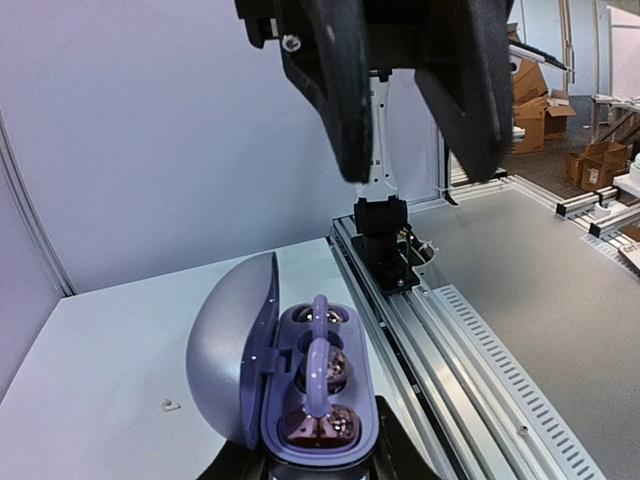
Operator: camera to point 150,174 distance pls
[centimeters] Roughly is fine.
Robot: 68 cm.
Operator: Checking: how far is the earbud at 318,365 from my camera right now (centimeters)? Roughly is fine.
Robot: 7 cm.
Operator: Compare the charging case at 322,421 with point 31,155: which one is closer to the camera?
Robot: The charging case at 322,421.
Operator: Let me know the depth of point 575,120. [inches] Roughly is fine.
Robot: 147 in.
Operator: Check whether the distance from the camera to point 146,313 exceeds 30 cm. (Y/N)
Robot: Y.
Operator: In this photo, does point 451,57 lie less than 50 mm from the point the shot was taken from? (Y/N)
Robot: N.
